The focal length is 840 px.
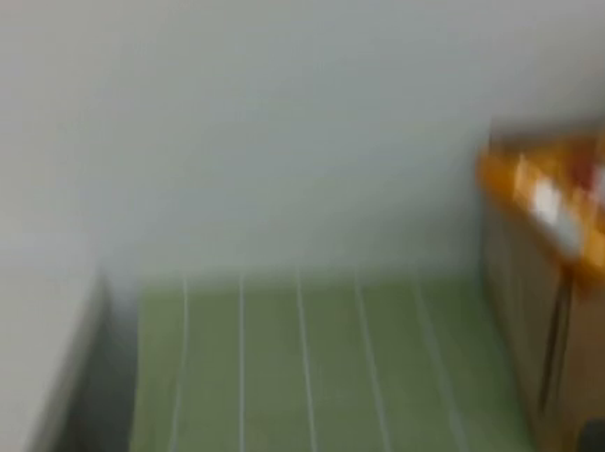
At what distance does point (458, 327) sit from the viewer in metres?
0.67

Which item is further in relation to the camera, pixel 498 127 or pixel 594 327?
pixel 498 127

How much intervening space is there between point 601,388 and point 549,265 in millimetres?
79

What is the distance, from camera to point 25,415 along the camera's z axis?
57.8 centimetres

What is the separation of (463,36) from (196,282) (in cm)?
30.7

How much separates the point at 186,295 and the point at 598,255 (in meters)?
0.37

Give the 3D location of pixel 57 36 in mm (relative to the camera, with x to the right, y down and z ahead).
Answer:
(-176, -136, 621)

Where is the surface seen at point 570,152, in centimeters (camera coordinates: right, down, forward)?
(16.0, -4.4, 50.8)

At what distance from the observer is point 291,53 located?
62.9 cm

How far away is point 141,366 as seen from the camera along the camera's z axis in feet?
2.16

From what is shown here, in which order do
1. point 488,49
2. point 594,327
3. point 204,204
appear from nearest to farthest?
point 594,327 → point 488,49 → point 204,204

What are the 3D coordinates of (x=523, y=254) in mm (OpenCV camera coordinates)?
(143, 19, 545)

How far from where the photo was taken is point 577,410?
0.50 metres

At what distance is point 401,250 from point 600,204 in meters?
0.26

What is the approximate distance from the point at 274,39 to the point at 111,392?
0.38 metres

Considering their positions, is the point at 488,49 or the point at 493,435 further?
the point at 488,49

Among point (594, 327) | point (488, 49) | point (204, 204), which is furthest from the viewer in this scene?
point (204, 204)

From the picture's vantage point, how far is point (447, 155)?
67.8 cm

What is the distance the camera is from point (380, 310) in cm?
69.6

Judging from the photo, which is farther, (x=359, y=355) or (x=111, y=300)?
(x=111, y=300)

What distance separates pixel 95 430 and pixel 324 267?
0.955 feet

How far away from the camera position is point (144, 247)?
28.54 inches

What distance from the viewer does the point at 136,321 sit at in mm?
762
